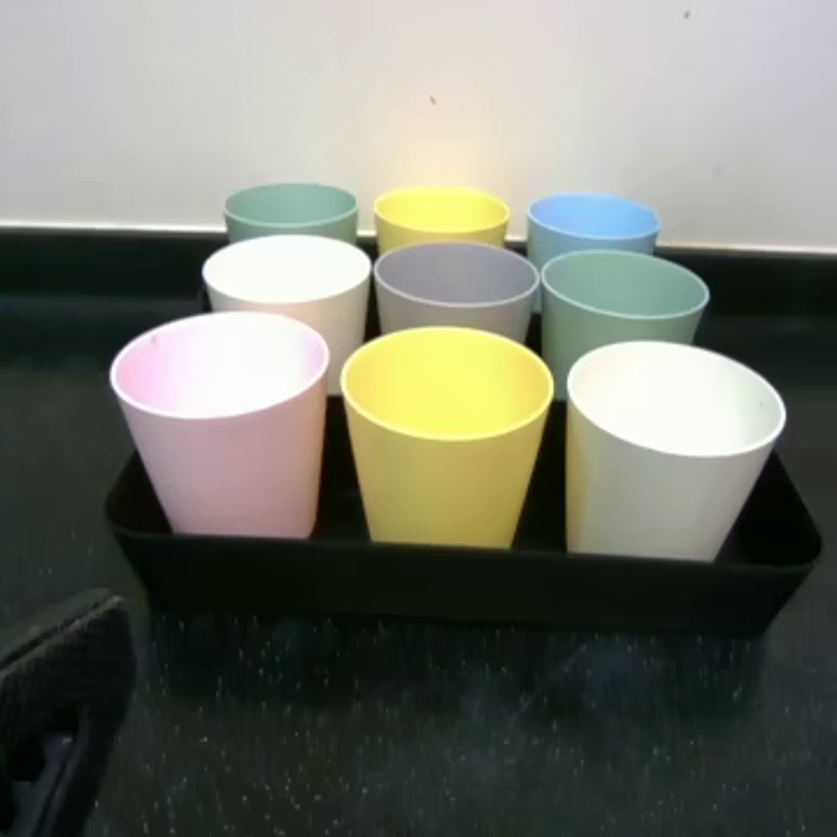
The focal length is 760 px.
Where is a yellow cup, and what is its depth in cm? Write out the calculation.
Position in the image: (449, 387)
Endpoints: (439, 541), (450, 328)
Size in the image = sqrt((450 - 439)^2 + (541 - 328)^2) = 213 px
Real size: about 8.3 cm
Distance = focal length * real size / size in the image = 760 * 8.3 / 213 = 29.6 cm
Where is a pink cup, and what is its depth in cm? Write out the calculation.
Position in the image: (217, 375)
Endpoints: (214, 534), (222, 316)
Size in the image = sqrt((222 - 214)^2 + (534 - 316)^2) = 218 px
Real size: about 8.6 cm
Distance = focal length * real size / size in the image = 760 * 8.6 / 218 = 30.0 cm
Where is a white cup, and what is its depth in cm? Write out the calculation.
Position in the image: (677, 417)
Endpoints: (676, 345), (676, 556)
Size in the image = 556 - 345 = 211 px
Real size: about 8.0 cm
Distance = focal length * real size / size in the image = 760 * 8.0 / 211 = 28.8 cm
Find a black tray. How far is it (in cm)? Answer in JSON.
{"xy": [335, 573], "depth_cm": 27.4}
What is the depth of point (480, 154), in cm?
45.7
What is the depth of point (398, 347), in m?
0.288
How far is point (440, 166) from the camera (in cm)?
46.1
